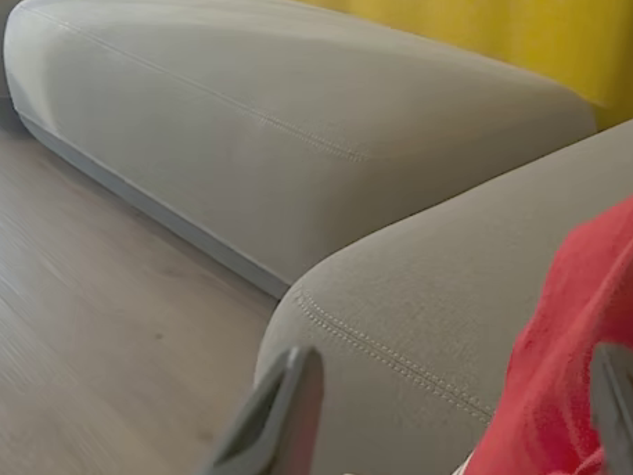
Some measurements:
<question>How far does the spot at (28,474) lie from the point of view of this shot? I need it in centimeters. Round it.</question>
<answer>87 centimeters</answer>
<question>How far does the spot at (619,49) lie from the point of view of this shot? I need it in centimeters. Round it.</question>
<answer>108 centimeters</answer>
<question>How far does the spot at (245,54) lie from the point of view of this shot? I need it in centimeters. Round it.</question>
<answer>113 centimeters</answer>
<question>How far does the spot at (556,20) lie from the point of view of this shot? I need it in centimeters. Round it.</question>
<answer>116 centimeters</answer>
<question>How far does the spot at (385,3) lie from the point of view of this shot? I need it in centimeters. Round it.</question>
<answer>148 centimeters</answer>
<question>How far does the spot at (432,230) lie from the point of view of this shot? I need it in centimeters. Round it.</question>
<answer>63 centimeters</answer>
